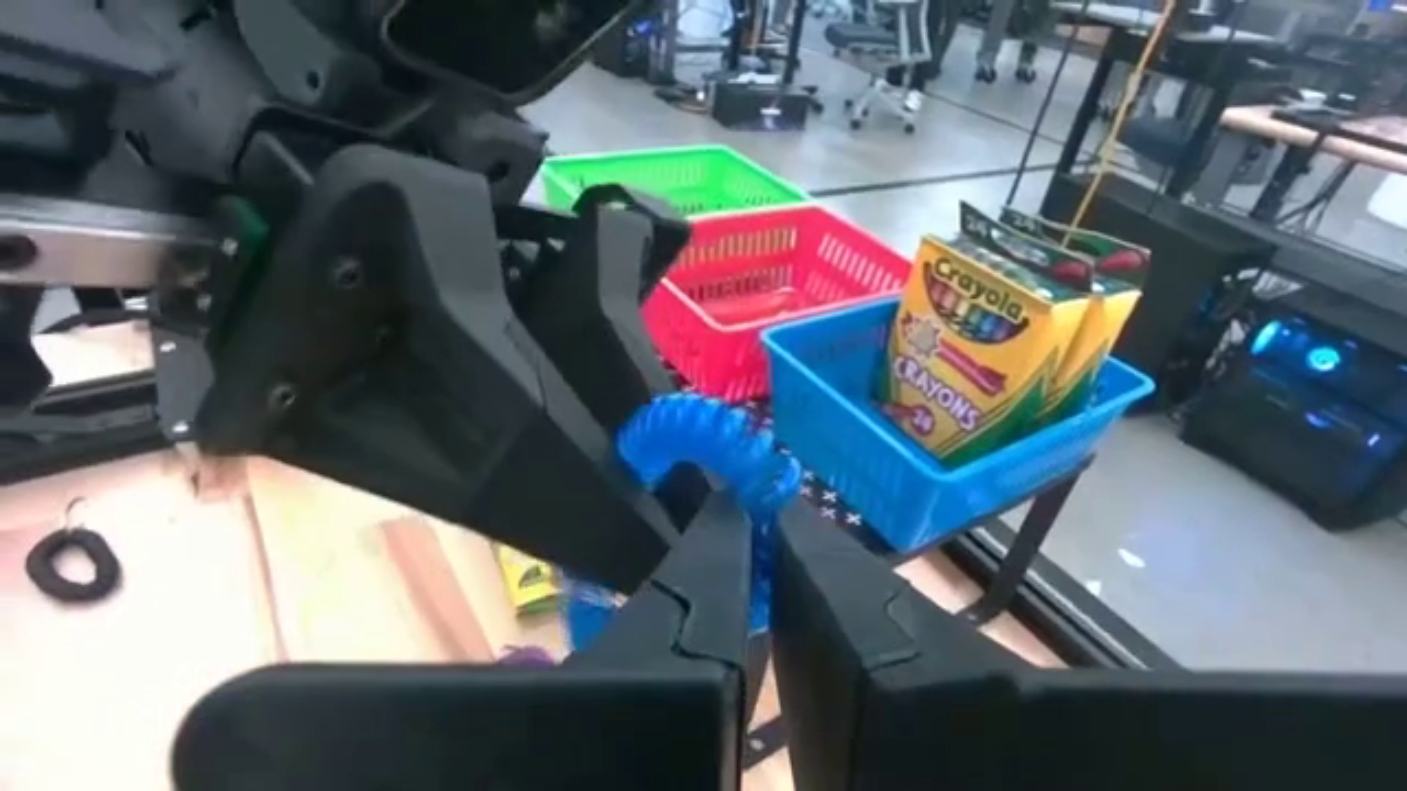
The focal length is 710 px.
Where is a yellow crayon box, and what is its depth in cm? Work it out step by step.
Location: (990, 317)
Edge pixels: (926, 447), (1009, 262)
Size in pixels = √((1009 − 926)² + (447 − 262)²) = 203 px
Actual size ≈ 9.5 cm
Depth = focal length × actual size ÷ size in pixels = 710 × 9.5 ÷ 203 = 33.2 cm
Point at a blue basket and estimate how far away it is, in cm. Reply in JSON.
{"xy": [920, 502], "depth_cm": 26.7}
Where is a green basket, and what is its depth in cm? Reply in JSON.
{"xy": [700, 176], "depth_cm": 53.6}
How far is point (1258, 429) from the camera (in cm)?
205.4
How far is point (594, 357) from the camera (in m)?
0.15
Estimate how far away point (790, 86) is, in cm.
461.9
